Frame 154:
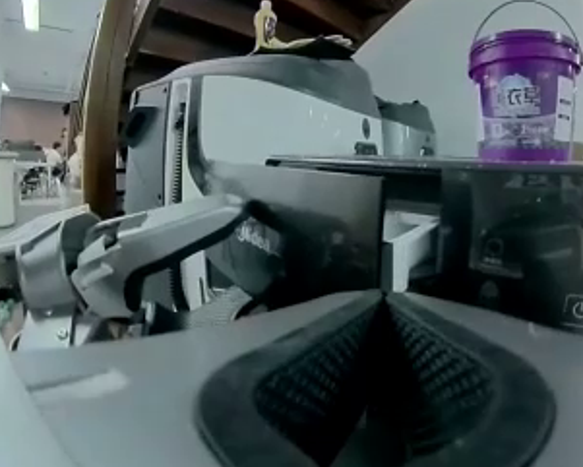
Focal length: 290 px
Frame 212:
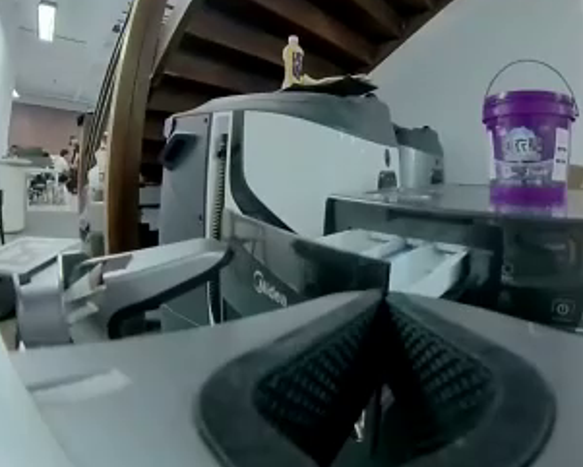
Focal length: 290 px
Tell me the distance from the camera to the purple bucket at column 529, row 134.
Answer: Its depth is about 0.32 m.
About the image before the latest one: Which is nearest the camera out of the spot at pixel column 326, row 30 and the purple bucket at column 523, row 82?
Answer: It's the purple bucket at column 523, row 82.
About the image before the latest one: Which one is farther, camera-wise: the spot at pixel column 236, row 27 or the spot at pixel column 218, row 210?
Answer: The spot at pixel column 236, row 27 lies farther out.
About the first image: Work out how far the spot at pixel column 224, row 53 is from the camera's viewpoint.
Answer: Its depth is about 1.50 m.
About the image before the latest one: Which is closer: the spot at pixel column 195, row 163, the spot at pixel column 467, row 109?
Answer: Going with the spot at pixel column 195, row 163.
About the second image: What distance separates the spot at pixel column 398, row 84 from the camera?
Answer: 1.61 m from the camera.
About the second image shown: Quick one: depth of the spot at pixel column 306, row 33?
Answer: It's roughly 1.37 m from the lens.
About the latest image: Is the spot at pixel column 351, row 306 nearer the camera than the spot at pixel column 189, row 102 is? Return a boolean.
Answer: true
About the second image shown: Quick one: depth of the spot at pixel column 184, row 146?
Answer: Its depth is about 0.81 m.
